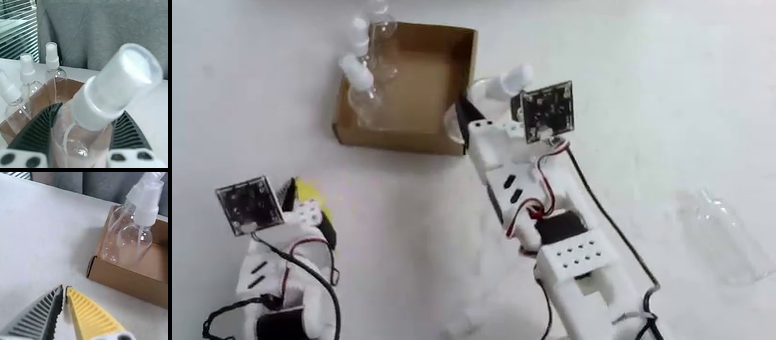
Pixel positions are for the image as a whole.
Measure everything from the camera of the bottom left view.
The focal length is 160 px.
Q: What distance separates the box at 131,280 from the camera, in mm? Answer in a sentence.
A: The camera sees the box at 131,280 at a depth of 235 millimetres.
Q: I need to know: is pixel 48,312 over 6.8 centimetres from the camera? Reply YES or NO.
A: YES
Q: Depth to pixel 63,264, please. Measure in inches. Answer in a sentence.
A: Pixel 63,264 sits 10.4 inches from the camera.
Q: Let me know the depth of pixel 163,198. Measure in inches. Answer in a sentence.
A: Relative to the camera, pixel 163,198 sits at a depth of 18.4 inches.
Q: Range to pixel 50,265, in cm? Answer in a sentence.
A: Pixel 50,265 appears at a camera distance of 25.8 centimetres.
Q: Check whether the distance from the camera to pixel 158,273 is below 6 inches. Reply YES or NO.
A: NO
